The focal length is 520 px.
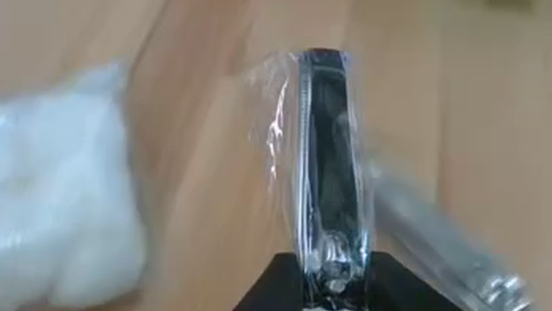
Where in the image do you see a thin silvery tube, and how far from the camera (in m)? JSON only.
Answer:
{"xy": [321, 159], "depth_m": 0.117}

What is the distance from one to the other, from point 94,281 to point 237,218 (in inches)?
1.99

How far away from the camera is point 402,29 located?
232 mm

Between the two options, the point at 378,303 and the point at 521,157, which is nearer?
the point at 378,303

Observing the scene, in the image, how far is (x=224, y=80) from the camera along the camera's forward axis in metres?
0.21

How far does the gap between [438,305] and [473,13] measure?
0.20 metres

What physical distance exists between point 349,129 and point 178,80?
3.95 inches

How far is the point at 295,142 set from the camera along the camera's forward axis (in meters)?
0.12

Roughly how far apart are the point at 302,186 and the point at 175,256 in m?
0.06

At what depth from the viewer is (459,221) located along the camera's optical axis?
0.570 ft

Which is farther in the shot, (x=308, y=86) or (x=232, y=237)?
(x=232, y=237)

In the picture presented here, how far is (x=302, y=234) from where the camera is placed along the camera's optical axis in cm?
10.4

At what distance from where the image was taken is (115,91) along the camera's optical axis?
0.18m

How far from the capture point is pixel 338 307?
94mm

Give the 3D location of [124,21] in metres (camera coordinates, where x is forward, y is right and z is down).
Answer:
(0.222, -0.064, -0.056)

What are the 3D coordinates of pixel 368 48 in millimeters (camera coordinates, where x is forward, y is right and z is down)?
(223, 40, -46)

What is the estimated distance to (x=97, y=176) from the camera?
5.78 inches

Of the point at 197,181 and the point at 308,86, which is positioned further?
the point at 197,181
